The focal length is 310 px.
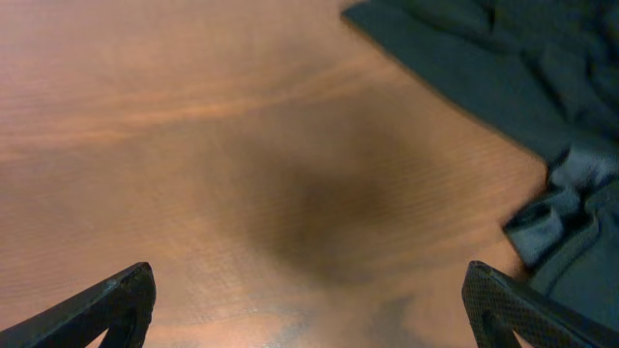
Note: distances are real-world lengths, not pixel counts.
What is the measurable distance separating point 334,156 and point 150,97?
0.594 feet

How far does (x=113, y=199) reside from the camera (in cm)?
25.4

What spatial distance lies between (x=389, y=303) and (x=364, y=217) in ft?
0.21

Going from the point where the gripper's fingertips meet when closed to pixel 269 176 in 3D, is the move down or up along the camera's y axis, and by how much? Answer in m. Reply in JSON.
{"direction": "up", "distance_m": 0.032}

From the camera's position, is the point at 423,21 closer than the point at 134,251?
No

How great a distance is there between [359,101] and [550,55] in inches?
7.17

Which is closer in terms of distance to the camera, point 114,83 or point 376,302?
point 376,302

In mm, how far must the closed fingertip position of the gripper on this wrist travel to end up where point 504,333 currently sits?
54

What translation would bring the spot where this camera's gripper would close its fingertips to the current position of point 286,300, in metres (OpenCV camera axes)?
(-0.014, 0.055, 0.126)

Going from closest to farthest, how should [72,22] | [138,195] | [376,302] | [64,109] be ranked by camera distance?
[376,302]
[138,195]
[64,109]
[72,22]

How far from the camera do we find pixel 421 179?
0.25m

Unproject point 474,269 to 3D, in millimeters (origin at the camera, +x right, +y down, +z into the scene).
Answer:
(48, 28, 89)

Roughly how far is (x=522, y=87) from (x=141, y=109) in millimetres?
349

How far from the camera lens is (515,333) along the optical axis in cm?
7.6

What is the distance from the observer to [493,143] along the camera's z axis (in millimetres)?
265

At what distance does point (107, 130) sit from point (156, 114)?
0.04m

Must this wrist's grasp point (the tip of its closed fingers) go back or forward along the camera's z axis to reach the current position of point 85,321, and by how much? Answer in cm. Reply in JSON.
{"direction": "back", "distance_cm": 2.8}

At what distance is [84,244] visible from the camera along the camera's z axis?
0.789 ft

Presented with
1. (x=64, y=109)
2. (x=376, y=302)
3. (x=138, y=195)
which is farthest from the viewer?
(x=64, y=109)

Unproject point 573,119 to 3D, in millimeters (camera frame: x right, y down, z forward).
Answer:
(228, -46, 266)

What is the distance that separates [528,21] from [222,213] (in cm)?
33.6

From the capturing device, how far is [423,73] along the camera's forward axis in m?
0.29

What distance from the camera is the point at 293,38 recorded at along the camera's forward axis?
31.7cm

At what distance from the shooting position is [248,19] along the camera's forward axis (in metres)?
0.33

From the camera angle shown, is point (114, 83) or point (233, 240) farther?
point (114, 83)

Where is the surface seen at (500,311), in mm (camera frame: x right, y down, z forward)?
(48, 34, 77)

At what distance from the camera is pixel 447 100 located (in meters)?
0.28
